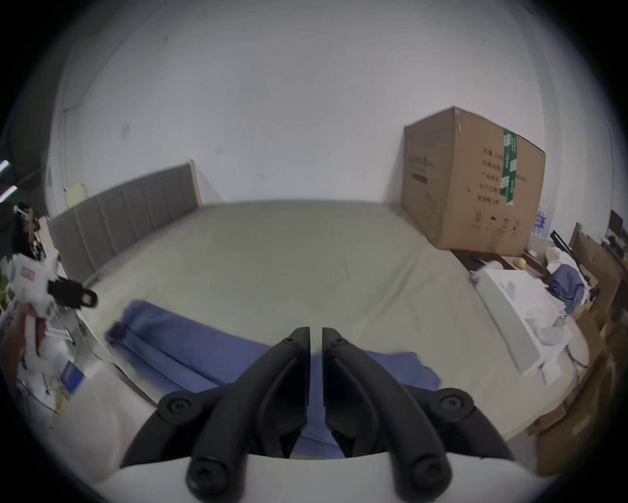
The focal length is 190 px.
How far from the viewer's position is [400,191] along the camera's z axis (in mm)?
1062

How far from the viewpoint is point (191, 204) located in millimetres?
1192

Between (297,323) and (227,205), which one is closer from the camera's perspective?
(297,323)

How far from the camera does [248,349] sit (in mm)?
277

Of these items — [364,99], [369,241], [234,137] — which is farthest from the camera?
[234,137]

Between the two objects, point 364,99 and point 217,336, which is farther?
point 364,99

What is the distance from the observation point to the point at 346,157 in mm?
1025

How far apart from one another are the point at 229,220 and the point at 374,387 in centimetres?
97.8

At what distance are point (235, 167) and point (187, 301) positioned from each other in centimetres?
108.0

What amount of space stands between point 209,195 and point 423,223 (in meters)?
1.46

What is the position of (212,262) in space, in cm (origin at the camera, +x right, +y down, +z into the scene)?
(-31.9, 3.5, 53.4)

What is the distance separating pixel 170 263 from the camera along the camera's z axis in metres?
0.53

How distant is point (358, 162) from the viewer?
1.03 metres

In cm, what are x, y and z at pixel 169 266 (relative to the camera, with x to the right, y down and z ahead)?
(-49.8, 5.0, 52.0)

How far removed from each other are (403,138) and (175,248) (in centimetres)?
132.4

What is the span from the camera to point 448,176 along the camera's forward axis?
1.556ft

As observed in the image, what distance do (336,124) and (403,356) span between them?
3.780ft

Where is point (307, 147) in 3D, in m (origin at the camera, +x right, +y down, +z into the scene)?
(-0.036, -0.640, 1.032)

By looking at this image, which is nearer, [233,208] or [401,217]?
[401,217]

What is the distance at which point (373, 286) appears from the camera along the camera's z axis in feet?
1.39

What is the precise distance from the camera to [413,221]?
82.2cm

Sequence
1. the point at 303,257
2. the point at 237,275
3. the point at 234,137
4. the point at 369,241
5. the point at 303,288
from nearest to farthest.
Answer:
the point at 303,288 < the point at 237,275 < the point at 303,257 < the point at 369,241 < the point at 234,137

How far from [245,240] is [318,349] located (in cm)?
51.4
